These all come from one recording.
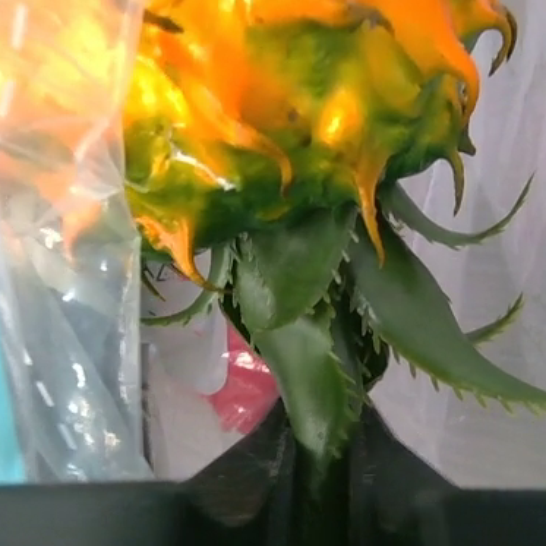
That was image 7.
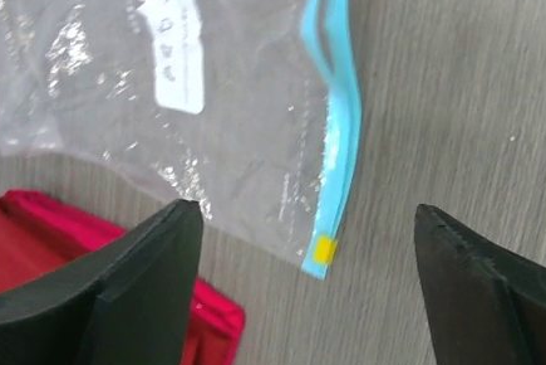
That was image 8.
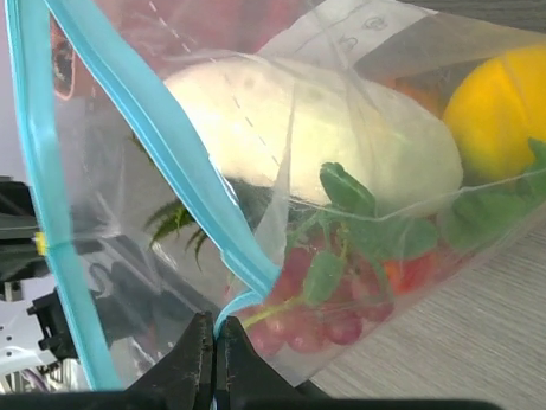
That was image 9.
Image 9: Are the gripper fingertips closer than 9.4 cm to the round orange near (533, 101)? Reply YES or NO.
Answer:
NO
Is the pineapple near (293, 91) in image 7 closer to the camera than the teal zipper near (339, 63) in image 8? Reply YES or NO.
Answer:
YES
